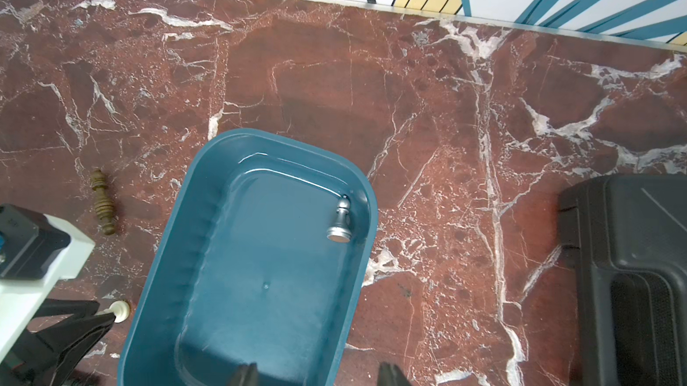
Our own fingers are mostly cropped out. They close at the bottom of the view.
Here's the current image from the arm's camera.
[request] State the lateral offset of the large black plastic case located at 651,234 with respect to the gripper tips. Give it in inches. Tell me briefly.
[reply] Looks like 9.9 inches to the right.
[request] Where does the dark brown figurine located at 105,207 sit, left or right, with respect to the gripper? Tell me briefly.
[reply] Left.
